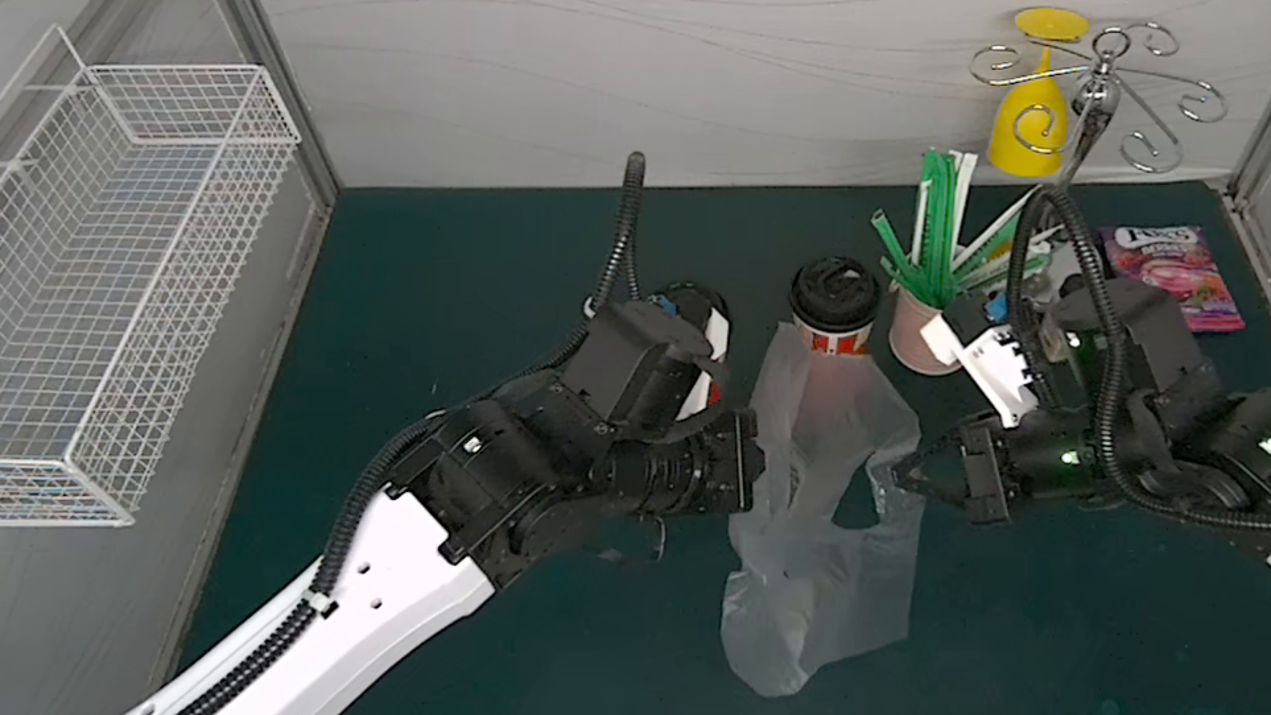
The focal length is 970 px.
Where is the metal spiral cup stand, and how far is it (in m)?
(1105, 83), 0.925 m
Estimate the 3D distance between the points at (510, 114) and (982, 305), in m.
0.74
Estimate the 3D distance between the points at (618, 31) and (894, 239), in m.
0.40
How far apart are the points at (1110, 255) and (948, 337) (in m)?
0.58
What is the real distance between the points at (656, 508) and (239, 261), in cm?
40.2
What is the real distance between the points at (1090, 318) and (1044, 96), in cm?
56.7
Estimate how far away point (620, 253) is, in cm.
52.0
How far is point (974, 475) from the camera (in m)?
0.60
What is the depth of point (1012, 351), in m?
0.64
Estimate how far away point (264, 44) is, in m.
1.07
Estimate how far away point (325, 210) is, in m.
1.25
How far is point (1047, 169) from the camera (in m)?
1.10
